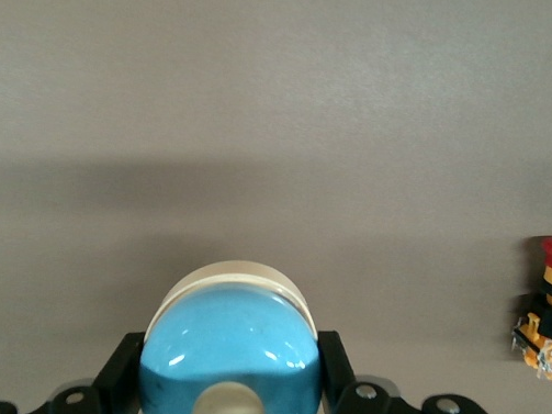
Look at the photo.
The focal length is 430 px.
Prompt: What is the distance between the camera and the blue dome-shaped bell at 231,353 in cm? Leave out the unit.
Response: 11.8

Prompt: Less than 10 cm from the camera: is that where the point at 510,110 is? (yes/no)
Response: No.

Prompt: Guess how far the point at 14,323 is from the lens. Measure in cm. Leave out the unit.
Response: 25.8

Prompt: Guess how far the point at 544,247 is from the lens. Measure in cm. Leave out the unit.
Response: 24.1

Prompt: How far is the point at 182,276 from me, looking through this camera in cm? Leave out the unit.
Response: 25.4

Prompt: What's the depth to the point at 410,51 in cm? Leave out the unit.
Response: 23.4

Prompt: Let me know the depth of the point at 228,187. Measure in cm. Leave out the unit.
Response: 24.5

